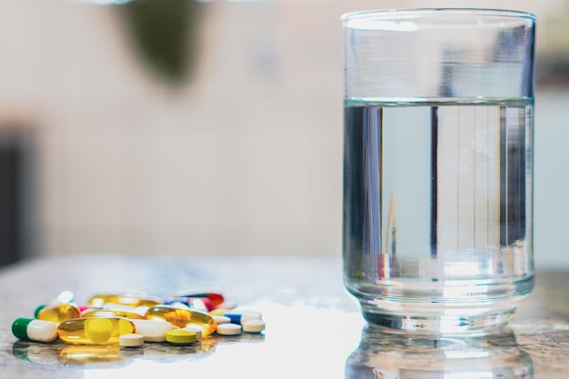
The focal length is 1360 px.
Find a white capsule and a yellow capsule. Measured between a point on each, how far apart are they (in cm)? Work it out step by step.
White capsule: at (34, 329), depth ≈ 45.3 cm
Yellow capsule: at (94, 330), depth ≈ 44.6 cm
Offset in the image plane ≈ 2.1 cm
Depth offset = 45.3 - 44.6 = 0.7 cm
Distance = √(offset in the image plane² + depth offset²) = √(2.1² + 0.7²) = 2.2 cm
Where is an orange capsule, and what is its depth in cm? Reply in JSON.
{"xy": [124, 300], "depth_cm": 50.5}
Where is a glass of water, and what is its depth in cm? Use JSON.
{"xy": [437, 167], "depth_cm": 44.8}
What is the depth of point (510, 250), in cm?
45.3
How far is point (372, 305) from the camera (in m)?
0.46
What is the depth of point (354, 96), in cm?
47.1
